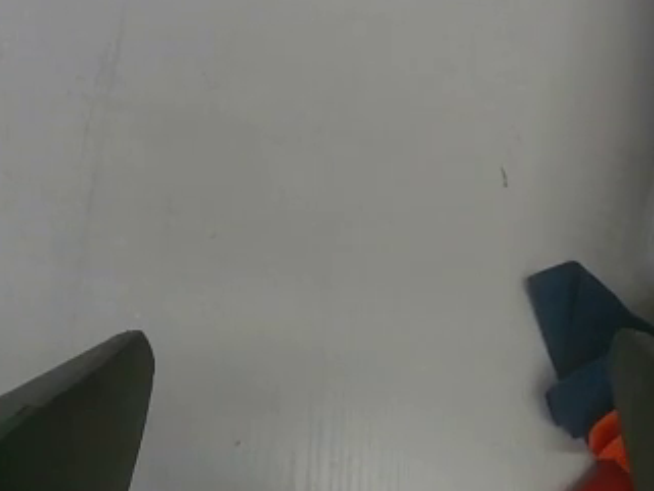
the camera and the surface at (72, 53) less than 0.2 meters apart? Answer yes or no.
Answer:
No.
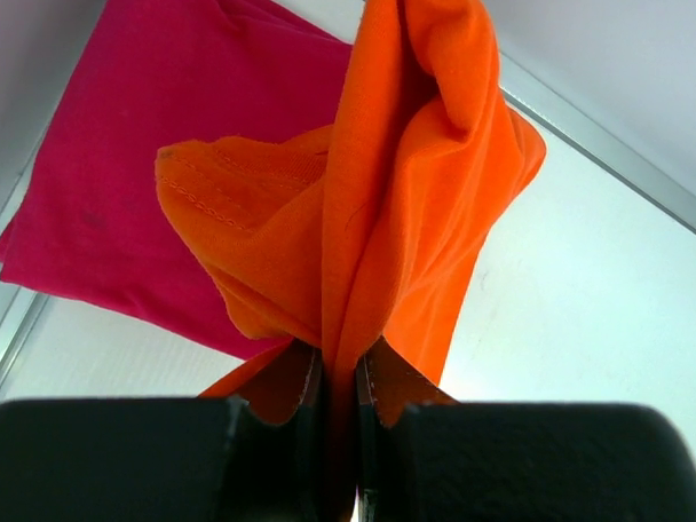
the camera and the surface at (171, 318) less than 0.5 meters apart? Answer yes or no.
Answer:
Yes.
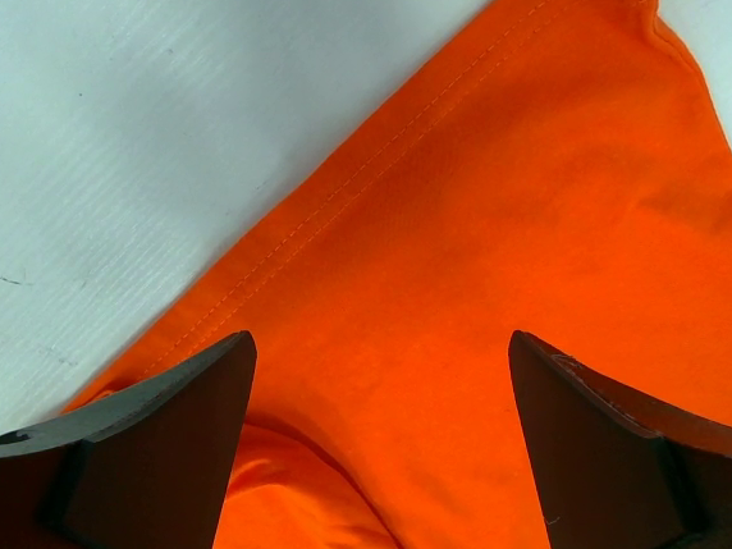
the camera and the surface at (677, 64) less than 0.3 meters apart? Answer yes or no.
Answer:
Yes.
